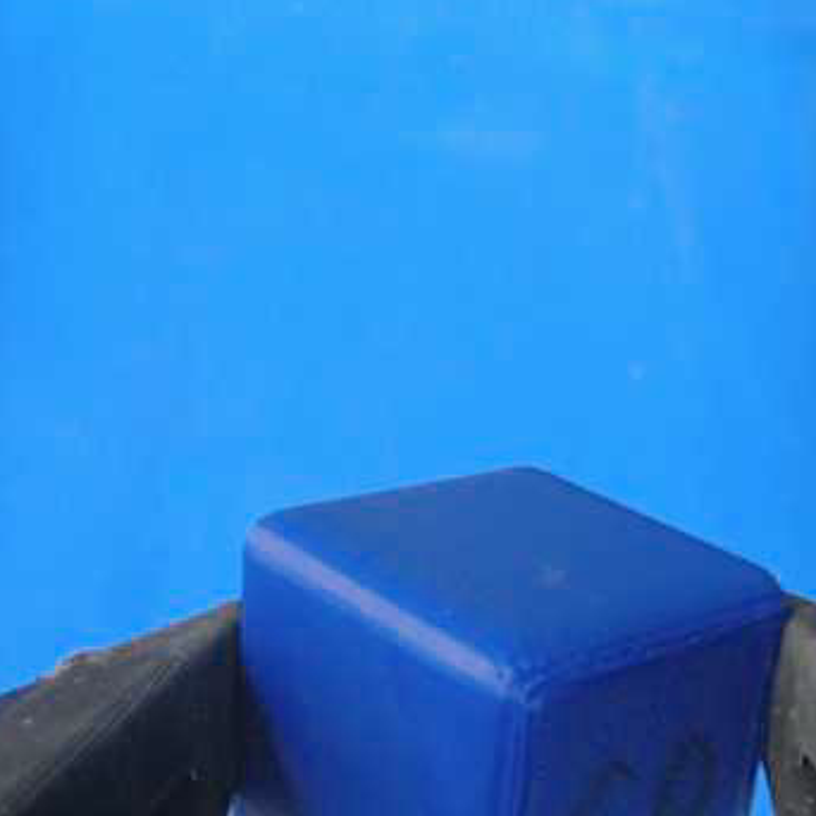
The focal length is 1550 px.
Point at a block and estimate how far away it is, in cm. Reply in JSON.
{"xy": [509, 721], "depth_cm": 12.2}
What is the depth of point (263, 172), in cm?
46.1
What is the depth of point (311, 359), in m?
0.442
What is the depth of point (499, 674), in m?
0.122
